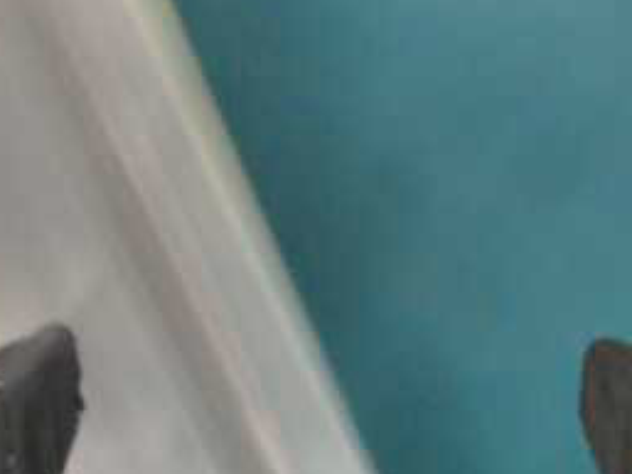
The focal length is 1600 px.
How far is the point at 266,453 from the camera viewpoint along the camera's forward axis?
0.717 feet

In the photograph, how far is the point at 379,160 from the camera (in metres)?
0.251

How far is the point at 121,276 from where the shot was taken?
213mm

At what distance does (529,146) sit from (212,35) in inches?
2.14

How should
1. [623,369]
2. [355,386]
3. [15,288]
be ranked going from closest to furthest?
[623,369] < [15,288] < [355,386]

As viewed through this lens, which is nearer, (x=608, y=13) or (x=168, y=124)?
(x=168, y=124)

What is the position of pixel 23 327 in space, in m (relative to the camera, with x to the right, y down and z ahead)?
(-0.038, 0.012, 0.211)

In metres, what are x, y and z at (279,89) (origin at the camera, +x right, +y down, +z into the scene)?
(-0.006, -0.023, 0.246)

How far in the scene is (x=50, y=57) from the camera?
8.26 inches

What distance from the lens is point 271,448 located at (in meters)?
0.218

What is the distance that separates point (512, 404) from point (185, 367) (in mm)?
67

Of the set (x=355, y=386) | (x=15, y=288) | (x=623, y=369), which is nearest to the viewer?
(x=623, y=369)

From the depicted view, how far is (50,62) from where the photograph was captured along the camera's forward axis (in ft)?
0.688

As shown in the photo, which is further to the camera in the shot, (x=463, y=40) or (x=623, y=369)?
(x=463, y=40)

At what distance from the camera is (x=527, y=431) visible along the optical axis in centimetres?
26.0

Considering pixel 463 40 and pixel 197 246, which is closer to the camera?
pixel 197 246

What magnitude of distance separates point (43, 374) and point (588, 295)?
5.45 inches

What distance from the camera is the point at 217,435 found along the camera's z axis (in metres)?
0.218

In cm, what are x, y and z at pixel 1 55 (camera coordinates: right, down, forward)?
(-4.1, -2.3, 20.9)

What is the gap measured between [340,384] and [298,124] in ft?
0.136

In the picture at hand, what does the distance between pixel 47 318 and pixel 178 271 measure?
0.060 ft

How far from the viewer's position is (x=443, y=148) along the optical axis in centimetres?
25.4

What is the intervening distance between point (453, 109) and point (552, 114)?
17 millimetres
